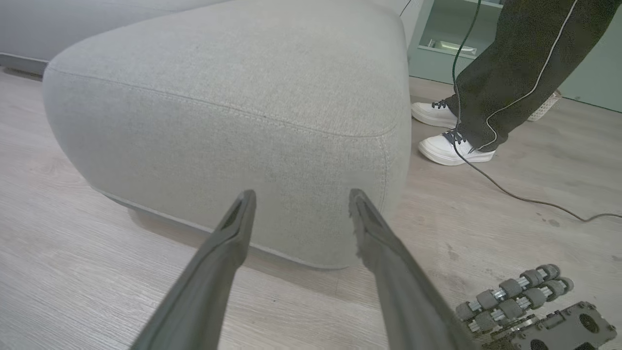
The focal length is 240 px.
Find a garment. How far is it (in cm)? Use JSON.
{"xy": [497, 79], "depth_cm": 63.7}
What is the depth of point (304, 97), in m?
0.27
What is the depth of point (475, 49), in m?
1.32
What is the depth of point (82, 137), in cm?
33.6
